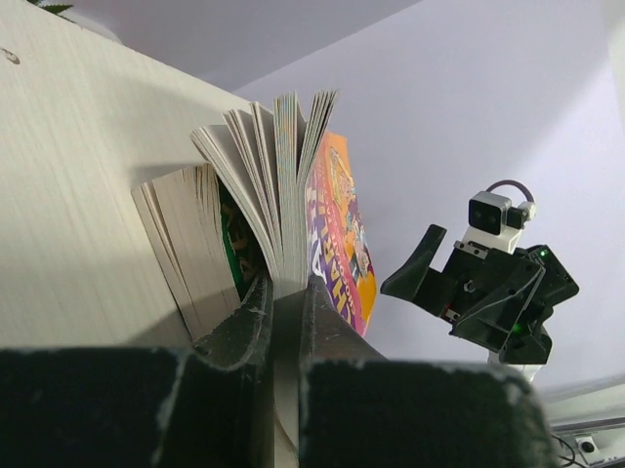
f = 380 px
the depth at the spot at pixel (x=396, y=276)?
A. 0.12 m B. 0.44 m C. 0.23 m
B
Work out how far the spot at pixel (x=378, y=297) is from the camera's viewpoint.
A. 0.47 m B. 0.95 m C. 1.35 m D. 0.66 m
B
What's the camera depth reading for the spot at pixel (x=553, y=35)?
A. 0.35 m B. 0.24 m C. 0.76 m D. 0.51 m
C
